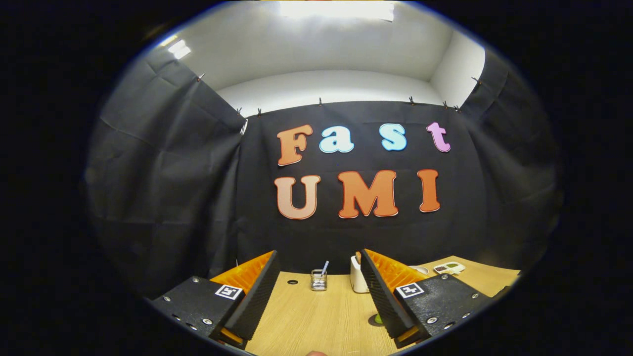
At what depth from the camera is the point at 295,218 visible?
0.989 m

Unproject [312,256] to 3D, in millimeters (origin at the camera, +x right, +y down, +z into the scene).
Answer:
(-52, 508, 909)

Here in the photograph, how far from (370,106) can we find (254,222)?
138.2cm

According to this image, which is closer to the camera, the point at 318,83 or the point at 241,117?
the point at 241,117

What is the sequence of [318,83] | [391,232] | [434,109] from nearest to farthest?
[391,232] → [434,109] → [318,83]

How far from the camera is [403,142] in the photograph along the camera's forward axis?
102.4cm

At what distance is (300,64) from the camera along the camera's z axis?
6.304ft

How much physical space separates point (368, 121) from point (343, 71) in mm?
1908

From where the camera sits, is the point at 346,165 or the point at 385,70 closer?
the point at 346,165

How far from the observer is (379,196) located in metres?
0.935

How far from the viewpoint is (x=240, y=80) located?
1999 millimetres

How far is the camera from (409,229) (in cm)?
85.6

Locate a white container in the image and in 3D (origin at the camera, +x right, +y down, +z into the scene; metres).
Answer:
(356,276), at (0.153, 0.452, 0.582)

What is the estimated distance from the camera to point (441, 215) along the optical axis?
2.757 ft

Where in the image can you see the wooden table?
[316,321]

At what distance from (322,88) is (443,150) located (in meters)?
1.880

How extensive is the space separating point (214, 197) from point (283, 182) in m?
0.476

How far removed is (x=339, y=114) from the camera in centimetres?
118.6

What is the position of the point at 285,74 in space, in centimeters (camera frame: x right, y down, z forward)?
(-63.6, -221.4, 217.0)
